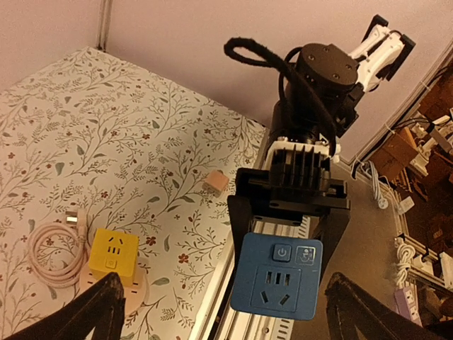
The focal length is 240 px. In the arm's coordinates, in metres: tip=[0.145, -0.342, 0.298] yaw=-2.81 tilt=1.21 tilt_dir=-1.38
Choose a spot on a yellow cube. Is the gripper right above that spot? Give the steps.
Yellow cube: pixel (115, 248)
Spot straight below the gripper: (154, 327)
Gap right in the picture ≈ -0.070 m
Gap up in the picture ≈ 0.086 m
Picture right, in the arm's axes = (cos(yaw), sin(yaw)) = (cos(-2.81), sin(-2.81)) = (-0.946, -0.326)
Picture up, in the arm's axes = (-sin(yaw), cos(yaw)) = (0.326, -0.946)
Move = gap right · picture right + gap up · picture up = -0.070 · (-0.946, -0.326) + 0.086 · (0.326, -0.946) = (0.094, -0.059) m
New position = tip + move = (0.145, -0.342) + (0.094, -0.059) = (0.239, -0.401) m
Distance to move = √(0.094² + (-0.059)²) = 0.111 m
Lined up (within 0.02 m)? 0.111 ≥ 0.02, so no
